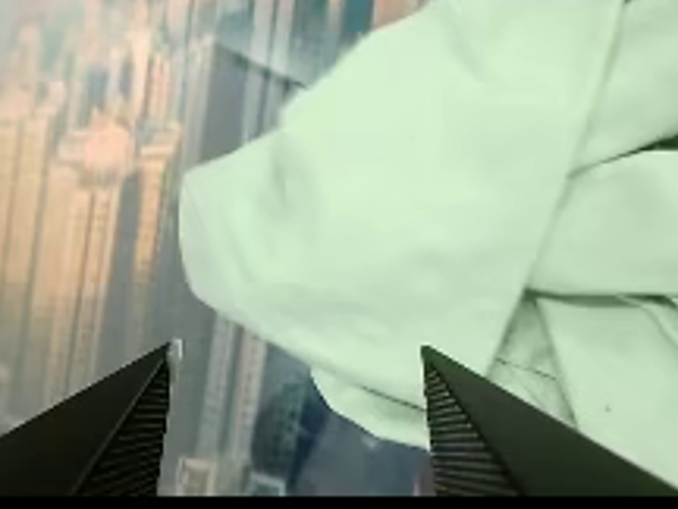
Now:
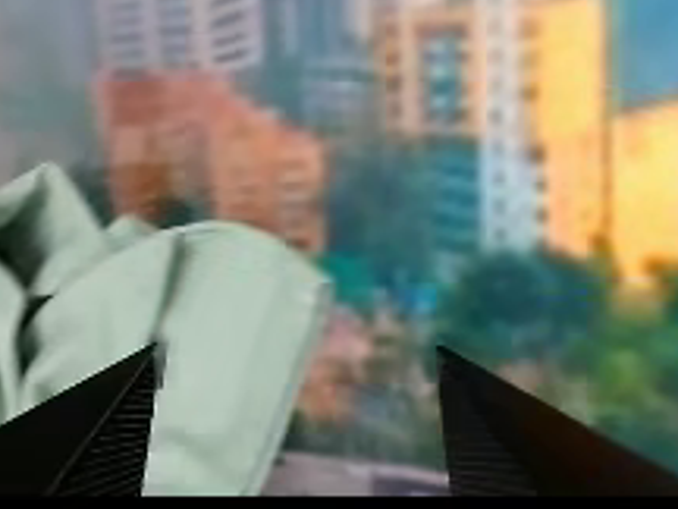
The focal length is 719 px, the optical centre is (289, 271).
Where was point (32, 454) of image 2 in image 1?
on the gripper
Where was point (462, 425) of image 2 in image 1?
on the gripper
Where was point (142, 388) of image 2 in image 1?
on the gripper
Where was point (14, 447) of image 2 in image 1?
on the gripper
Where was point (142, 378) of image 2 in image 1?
on the gripper
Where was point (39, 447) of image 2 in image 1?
on the gripper
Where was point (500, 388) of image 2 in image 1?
on the gripper
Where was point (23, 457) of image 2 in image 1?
on the gripper
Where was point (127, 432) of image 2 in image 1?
on the gripper
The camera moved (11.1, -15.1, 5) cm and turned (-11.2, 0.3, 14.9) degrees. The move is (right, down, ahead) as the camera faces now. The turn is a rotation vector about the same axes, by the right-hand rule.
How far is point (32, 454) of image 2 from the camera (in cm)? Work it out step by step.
In image 1: it moves with the camera, so can't triangulate
Depth by eye ≈ 13.3 cm
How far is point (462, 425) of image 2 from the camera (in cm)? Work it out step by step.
In image 1: it moves with the camera, so can't triangulate
Depth by eye ≈ 18.0 cm
